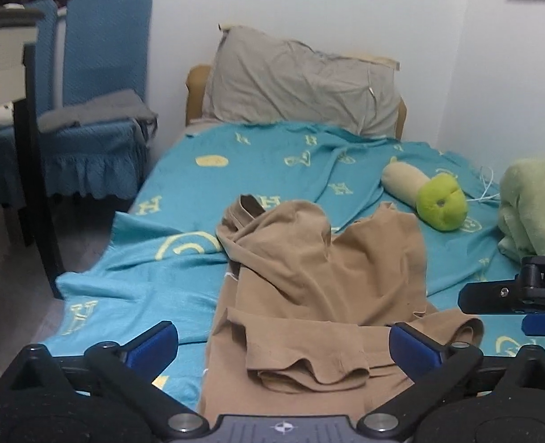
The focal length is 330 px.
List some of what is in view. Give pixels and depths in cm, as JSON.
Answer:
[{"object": "grey pillow", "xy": [299, 81], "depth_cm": 107.7}, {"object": "green plush toy", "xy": [442, 204], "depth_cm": 59.3}, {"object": "tan garment", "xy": [317, 287], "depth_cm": 32.4}]

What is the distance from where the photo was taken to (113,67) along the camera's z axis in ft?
3.89

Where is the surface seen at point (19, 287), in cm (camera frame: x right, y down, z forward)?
(-85.9, 20.0, 87.3)

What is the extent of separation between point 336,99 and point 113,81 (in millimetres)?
910

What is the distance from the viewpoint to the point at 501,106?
1058mm

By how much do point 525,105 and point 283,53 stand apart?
36.34 inches

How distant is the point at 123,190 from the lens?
1046mm

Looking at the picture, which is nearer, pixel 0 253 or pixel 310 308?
pixel 310 308

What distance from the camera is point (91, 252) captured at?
108.3cm

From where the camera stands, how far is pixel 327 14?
1.20m

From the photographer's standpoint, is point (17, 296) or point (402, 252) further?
point (17, 296)

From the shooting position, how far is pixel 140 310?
0.32 metres

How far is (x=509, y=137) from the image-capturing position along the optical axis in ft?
3.36

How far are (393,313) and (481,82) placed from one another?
134.7 cm

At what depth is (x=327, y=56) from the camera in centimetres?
114.0

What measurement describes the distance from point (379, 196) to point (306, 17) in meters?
0.97

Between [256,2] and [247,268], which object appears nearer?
[247,268]

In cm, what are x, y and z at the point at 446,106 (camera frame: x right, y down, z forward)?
(84.5, -58.3, 141.9)
